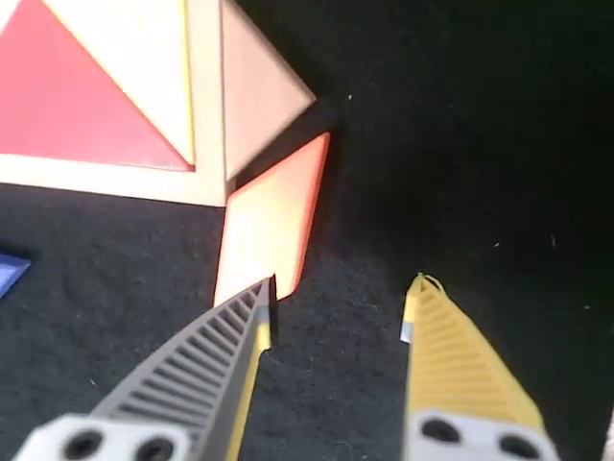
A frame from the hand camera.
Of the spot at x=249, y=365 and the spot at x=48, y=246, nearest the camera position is the spot at x=249, y=365.
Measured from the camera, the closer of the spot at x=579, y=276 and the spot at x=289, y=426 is the spot at x=579, y=276.
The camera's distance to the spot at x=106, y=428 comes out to 7.1cm.
